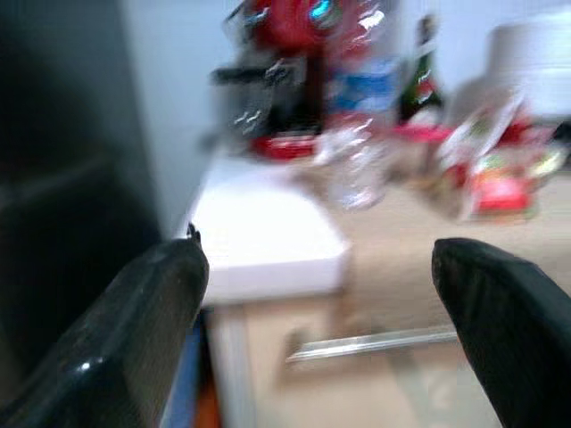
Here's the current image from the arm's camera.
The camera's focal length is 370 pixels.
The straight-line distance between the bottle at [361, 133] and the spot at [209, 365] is 25.6 centimetres.
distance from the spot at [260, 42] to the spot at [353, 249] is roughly 43.6 centimetres
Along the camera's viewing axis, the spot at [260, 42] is 58.5 centimetres out.
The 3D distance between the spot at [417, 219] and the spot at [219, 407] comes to 25.7 centimetres.
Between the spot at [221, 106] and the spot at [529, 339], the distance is 85.3 centimetres.
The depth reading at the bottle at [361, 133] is 34.2 centimetres.
